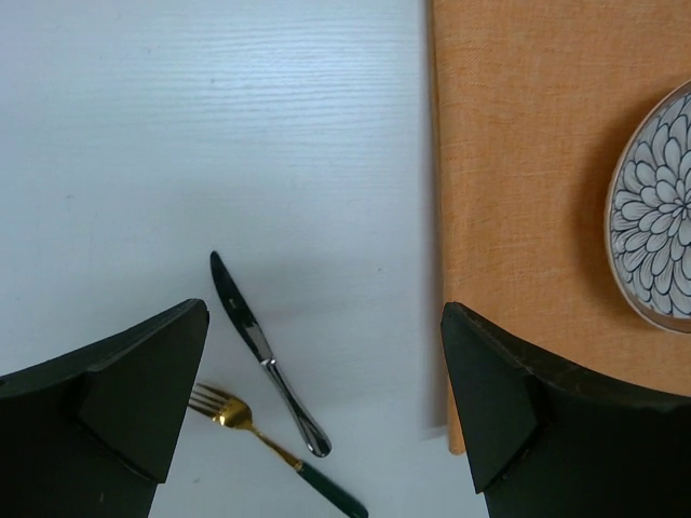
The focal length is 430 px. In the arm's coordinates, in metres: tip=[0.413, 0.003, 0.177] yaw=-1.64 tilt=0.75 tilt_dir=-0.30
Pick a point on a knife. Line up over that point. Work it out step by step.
Knife: at (233, 302)
Where the gripper would land: (284, 252)
Gap right in the image ~ -0.037 m
Gap up in the image ~ -0.036 m
Image right, in the arm's axes = (cos(yaw), sin(yaw)) = (cos(-1.64), sin(-1.64)) = (-0.069, -0.998)
Image up, in the arm's axes = (-sin(yaw), cos(yaw)) = (0.998, -0.069)
Move = gap right * image right + gap up * image up = -0.037 * (-0.069, -0.998) + (-0.036) * (0.998, -0.069) = (-0.033, 0.039) m
New position = tip + move = (0.413, 0.003) + (-0.033, 0.039) = (0.380, 0.042) m
Distance to move = sqrt((-0.033)**2 + 0.039**2) = 0.051 m
Lined up before the move (within 0.02 m)? 0.051 >= 0.02, so no
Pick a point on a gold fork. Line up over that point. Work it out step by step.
Gold fork: at (219, 405)
Where the gripper would land: (284, 252)
Gap right in the image ~ -0.051 m
Gap up in the image ~ -0.116 m
Image right, in the arm's axes = (cos(yaw), sin(yaw)) = (cos(-1.64), sin(-1.64)) = (-0.069, -0.998)
Image up, in the arm's axes = (-sin(yaw), cos(yaw)) = (0.998, -0.069)
Move = gap right * image right + gap up * image up = -0.051 * (-0.069, -0.998) + (-0.116) * (0.998, -0.069) = (-0.112, 0.059) m
New position = tip + move = (0.413, 0.003) + (-0.112, 0.059) = (0.301, 0.062) m
Distance to move = sqrt((-0.112)**2 + 0.059**2) = 0.127 m
Lined up before the move (within 0.02 m)? 0.127 >= 0.02, so no
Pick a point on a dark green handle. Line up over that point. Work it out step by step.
Dark green handle: at (339, 499)
Where the gripper would land: (284, 252)
Gap right in the image ~ 0.041 m
Gap up in the image ~ -0.210 m
Image right, in the arm's axes = (cos(yaw), sin(yaw)) = (cos(-1.64), sin(-1.64)) = (-0.069, -0.998)
Image up, in the arm's axes = (-sin(yaw), cos(yaw)) = (0.998, -0.069)
Move = gap right * image right + gap up * image up = 0.041 * (-0.069, -0.998) + (-0.210) * (0.998, -0.069) = (-0.212, -0.026) m
New position = tip + move = (0.413, 0.003) + (-0.212, -0.026) = (0.201, -0.023) m
Distance to move = sqrt((-0.212)**2 + (-0.026)**2) = 0.214 m
Lined up before the move (within 0.02 m)? 0.214 >= 0.02, so no
